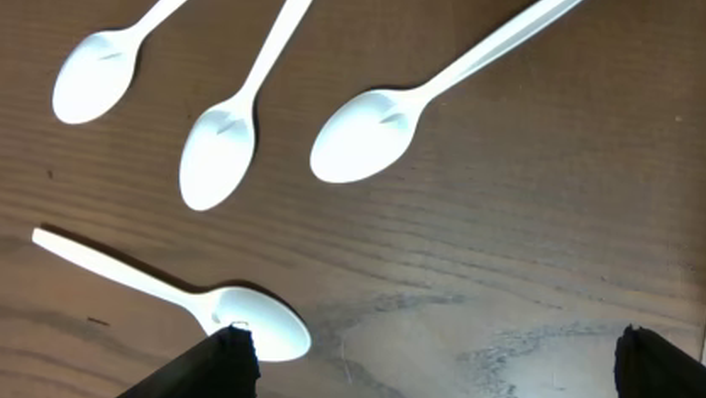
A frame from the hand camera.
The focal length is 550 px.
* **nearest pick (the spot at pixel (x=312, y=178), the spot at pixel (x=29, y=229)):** the spot at pixel (x=312, y=178)
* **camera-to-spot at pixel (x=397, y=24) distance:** 0.265m
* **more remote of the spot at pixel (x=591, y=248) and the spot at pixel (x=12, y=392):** the spot at pixel (x=12, y=392)
